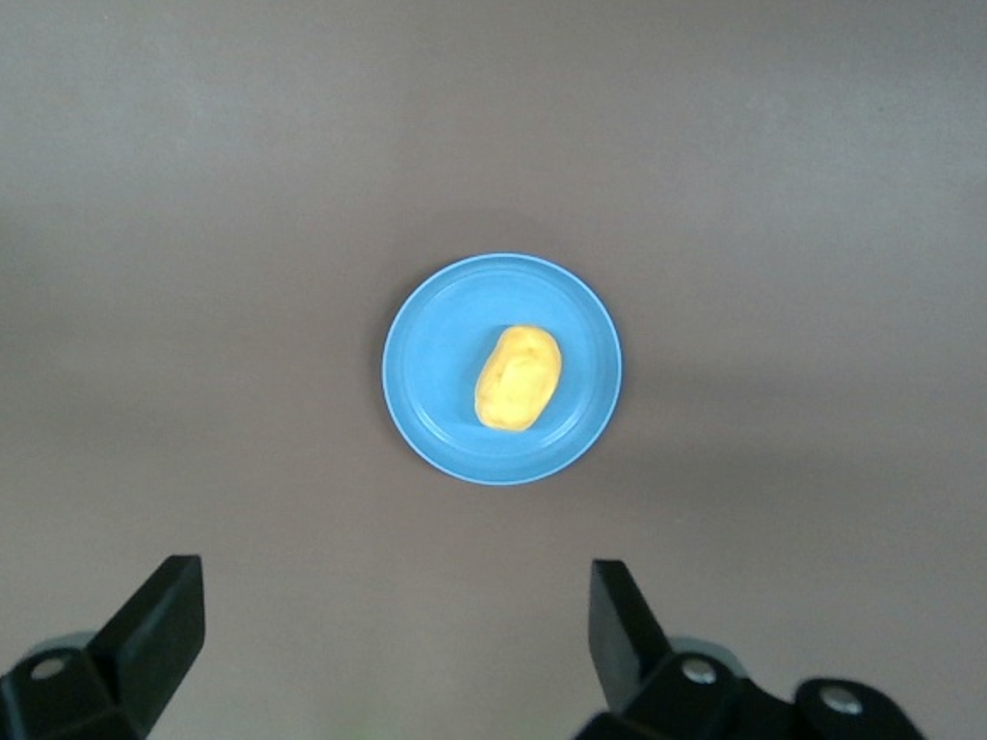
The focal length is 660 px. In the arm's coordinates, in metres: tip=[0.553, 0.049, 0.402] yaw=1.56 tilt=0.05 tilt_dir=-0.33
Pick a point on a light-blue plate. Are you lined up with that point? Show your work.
Light-blue plate: pixel (448, 327)
Where the gripper would land: (437, 327)
Offset right in the picture ~ 0.010 m
Offset up in the picture ~ 0.000 m
Picture right, in the arm's axes = (cos(yaw), sin(yaw)) = (cos(1.56), sin(1.56)) = (0.011, 1.000)
Picture up, in the arm's axes = (-sin(yaw), cos(yaw)) = (-1.000, 0.011)
Move = offset right * picture right + offset up * picture up = 0.010 * (0.011, 1.000) + 0.000 * (-1.000, 0.011) = (0.000, 0.010) m
Goal = tip + move = (0.553, 0.049) + (0.000, 0.010) = (0.553, 0.059) m
Distance to move = sqrt(0.000**2 + 0.010**2) = 0.010 m
Lined up (within 0.02 m)? 0.010 < 0.02, so yes
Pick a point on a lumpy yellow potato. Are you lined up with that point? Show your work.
Lumpy yellow potato: pixel (516, 387)
Where the gripper would land: (437, 327)
Offset right in the picture ~ 0.063 m
Offset up in the picture ~ -0.040 m
Picture right, in the arm's axes = (cos(yaw), sin(yaw)) = (cos(1.56), sin(1.56)) = (0.011, 1.000)
Picture up, in the arm's axes = (-sin(yaw), cos(yaw)) = (-1.000, 0.011)
Move = offset right * picture right + offset up * picture up = 0.063 * (0.011, 1.000) + (-0.040) * (-1.000, 0.011) = (0.041, 0.063) m
Goal = tip + move = (0.553, 0.049) + (0.041, 0.063) = (0.594, 0.112) m
Distance to move = sqrt(0.041**2 + 0.063**2) = 0.075 m
Lined up (within 0.02 m)? 0.075 >= 0.02, so no
